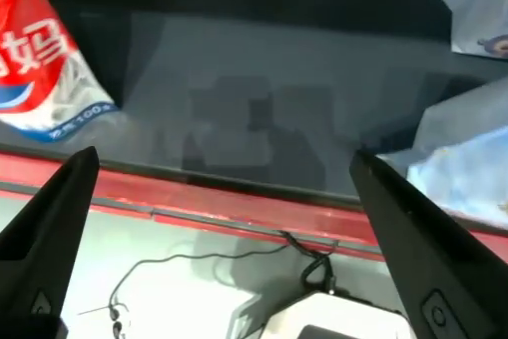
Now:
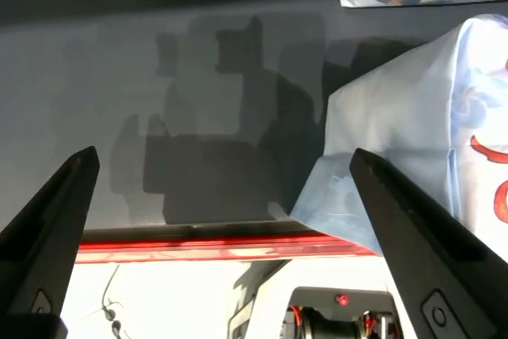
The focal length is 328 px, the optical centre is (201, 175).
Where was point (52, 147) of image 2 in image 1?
[206, 109]
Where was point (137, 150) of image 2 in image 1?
[273, 125]
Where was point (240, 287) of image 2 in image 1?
[245, 317]
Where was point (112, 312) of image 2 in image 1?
[116, 312]
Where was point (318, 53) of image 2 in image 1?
[427, 82]
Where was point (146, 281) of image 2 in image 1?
[156, 289]
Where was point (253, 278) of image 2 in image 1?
[263, 309]
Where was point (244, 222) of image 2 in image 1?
[347, 197]
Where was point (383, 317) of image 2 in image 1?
out of view
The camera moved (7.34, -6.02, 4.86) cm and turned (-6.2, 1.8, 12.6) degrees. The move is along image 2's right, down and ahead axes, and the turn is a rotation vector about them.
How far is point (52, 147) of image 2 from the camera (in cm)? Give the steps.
In image 1: (206, 109)
Lens distortion: small
Corrected for the turn = (206, 109) rotated by (6.2, -1.8, -12.6) degrees = (177, 73)
Disparity in x = 177 - 52 = 125 px
Pixels from centre = 177 - 201 = -24 px
Depth = (focal length * move right - pixels from centre * move ahead) / disparity = (328 * 7.34 - (-24) * 4.86) / 125 = (2407.52 - (-116.64)) / 125 = 2524.16 / 125 = 20.2 cm
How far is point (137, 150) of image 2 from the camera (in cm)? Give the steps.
In image 1: (273, 125)
Lens distortion: small
Corrected for the turn = (273, 125) rotated by (6.2, -1.8, -12.6) degrees = (247, 75)
Disparity in x = 247 - 137 = 110 px
Pixels from centre = 247 - 201 = 46 px
Depth = (focal length * move right - pixels from centre * move ahead) / disparity = (328 * 7.34 - 46 * 4.86) / 110 = (2407.52 - 223.56) / 110 = 2183.96 / 110 = 19.9 cm
